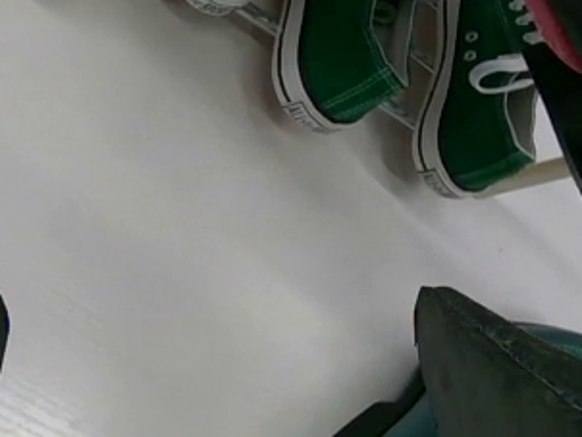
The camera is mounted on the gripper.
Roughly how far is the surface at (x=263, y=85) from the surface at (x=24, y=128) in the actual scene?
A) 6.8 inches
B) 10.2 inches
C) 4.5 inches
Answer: A)
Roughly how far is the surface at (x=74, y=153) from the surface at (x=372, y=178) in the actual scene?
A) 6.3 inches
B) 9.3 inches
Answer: B)
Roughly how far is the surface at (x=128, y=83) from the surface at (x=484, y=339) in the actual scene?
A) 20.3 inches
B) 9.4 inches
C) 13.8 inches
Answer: C)
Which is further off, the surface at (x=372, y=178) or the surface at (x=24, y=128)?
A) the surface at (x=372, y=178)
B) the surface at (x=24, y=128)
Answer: A)
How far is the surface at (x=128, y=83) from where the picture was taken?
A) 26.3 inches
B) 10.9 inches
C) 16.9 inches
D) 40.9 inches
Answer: C)
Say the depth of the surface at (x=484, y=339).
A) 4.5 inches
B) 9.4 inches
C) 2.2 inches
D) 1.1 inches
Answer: A)
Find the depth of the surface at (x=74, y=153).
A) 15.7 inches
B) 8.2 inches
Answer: A)
